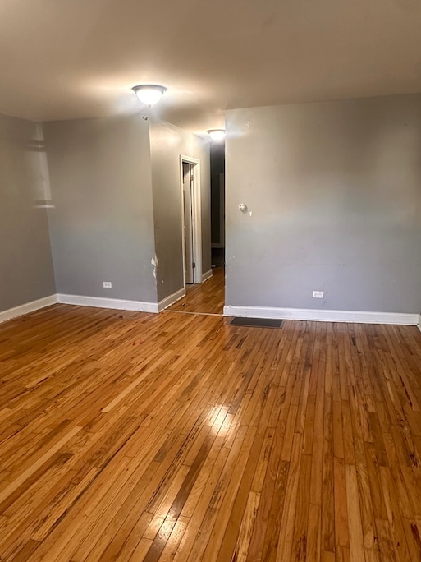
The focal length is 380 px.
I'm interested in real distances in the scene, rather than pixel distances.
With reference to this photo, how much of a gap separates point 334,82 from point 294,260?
75.6 inches

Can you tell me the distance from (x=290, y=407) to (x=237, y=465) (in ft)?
2.50

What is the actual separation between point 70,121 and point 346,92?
3.43m

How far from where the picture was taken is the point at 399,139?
4.17m

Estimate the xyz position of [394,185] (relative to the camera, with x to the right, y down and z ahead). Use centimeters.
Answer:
(204, -106, 427)

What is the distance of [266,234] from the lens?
4.71 m

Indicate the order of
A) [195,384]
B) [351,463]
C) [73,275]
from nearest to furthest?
[351,463], [195,384], [73,275]

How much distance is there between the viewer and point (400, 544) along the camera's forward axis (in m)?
1.62

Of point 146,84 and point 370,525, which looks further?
point 146,84

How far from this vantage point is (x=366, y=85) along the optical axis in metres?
3.67

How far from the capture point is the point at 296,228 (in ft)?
15.1

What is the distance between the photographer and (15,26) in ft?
7.71

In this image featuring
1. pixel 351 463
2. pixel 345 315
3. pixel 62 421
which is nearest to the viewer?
pixel 351 463

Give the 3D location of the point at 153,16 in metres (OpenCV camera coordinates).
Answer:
(-0.32, -1.51, 2.24)

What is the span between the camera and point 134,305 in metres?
5.29

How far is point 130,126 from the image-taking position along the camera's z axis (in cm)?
483

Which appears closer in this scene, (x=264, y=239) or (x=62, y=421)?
(x=62, y=421)

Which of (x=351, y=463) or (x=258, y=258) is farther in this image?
(x=258, y=258)

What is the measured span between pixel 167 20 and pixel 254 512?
2738mm

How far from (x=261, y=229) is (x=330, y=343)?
163cm

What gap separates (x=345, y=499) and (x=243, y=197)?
140 inches

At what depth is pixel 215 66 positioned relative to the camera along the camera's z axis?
3.06 meters

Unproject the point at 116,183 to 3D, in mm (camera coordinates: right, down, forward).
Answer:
(-1241, -1281, 5064)
